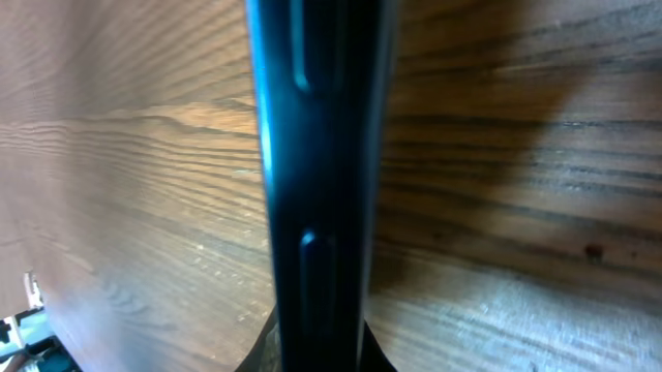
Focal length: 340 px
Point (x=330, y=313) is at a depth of 57 millimeters.
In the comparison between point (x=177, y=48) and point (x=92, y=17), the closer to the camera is point (x=177, y=48).
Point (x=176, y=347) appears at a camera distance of 267 millimeters.
